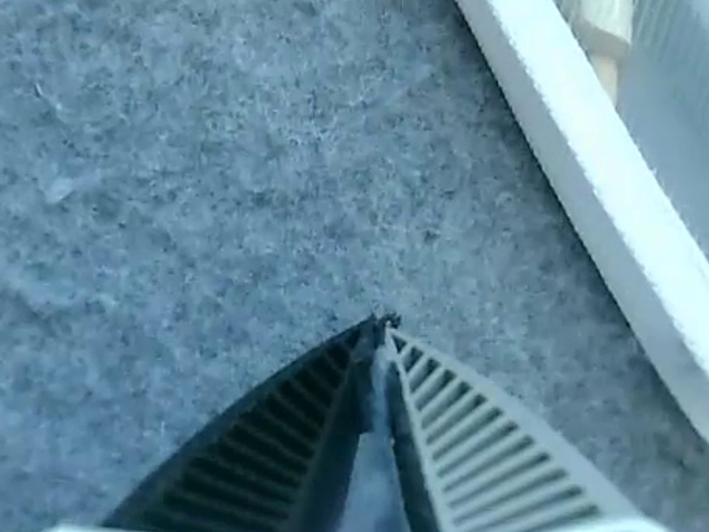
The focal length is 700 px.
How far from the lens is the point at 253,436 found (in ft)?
0.338

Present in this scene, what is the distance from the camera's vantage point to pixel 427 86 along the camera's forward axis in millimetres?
144

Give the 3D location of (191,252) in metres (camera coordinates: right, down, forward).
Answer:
(-0.033, -0.003, 0.146)

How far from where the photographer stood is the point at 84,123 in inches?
5.87

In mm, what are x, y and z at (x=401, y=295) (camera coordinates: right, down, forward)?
(9, 6, 142)

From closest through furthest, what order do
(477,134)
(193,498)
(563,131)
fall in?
(193,498) → (563,131) → (477,134)

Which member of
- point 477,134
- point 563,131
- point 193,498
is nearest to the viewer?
point 193,498

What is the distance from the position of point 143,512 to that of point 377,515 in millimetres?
54

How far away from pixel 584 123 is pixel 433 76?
0.120 feet

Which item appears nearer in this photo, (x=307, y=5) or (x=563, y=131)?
(x=563, y=131)

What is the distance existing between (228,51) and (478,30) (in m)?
0.052

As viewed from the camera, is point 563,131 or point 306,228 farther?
point 306,228

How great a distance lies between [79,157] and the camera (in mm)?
149

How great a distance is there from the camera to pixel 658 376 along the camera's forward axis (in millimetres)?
136

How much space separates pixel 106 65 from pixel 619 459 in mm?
132

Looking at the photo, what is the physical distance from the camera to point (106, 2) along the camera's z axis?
0.151 m

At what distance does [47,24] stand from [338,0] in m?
0.062

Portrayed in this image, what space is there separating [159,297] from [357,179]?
0.047 m

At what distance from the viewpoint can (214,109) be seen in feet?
0.483

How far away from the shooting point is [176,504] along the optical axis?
0.090m

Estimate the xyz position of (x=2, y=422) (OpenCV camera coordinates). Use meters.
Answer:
(-0.070, 0.031, 0.147)

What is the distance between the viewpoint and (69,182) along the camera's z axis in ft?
0.488

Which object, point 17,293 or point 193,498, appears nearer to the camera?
point 193,498
